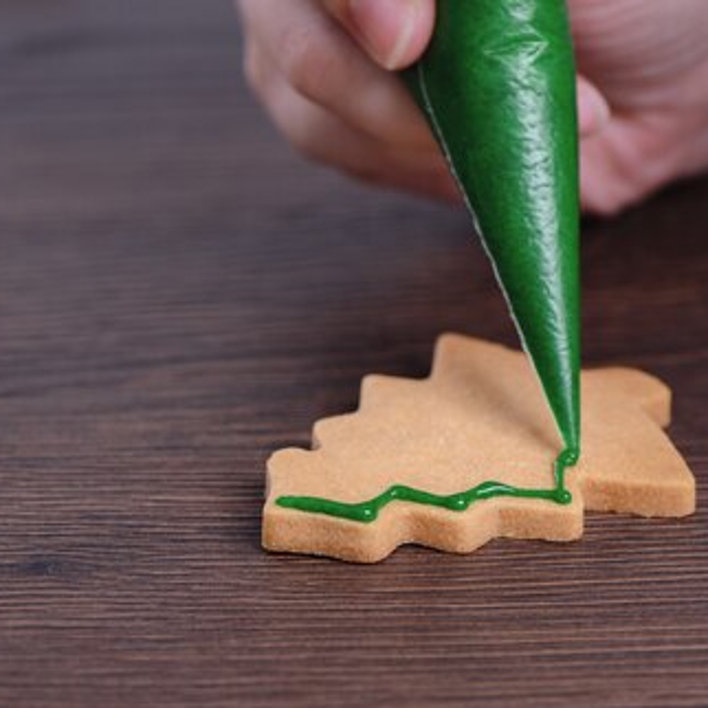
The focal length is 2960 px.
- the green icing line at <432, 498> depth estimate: 57.0 centimeters
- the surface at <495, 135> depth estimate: 58.7 centimeters
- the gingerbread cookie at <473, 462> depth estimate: 58.2 centimeters
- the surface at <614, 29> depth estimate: 67.6 centimeters
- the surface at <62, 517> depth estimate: 57.9 centimeters
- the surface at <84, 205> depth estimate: 71.0 centimeters
